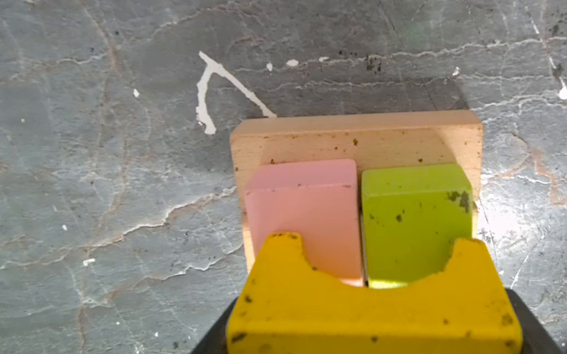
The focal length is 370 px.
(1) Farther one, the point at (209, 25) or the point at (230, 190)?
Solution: the point at (230, 190)
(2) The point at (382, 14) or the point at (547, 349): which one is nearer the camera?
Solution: the point at (547, 349)
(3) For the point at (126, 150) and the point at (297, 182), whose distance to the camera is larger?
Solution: the point at (126, 150)
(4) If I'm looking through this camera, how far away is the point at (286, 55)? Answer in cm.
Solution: 11.4 cm
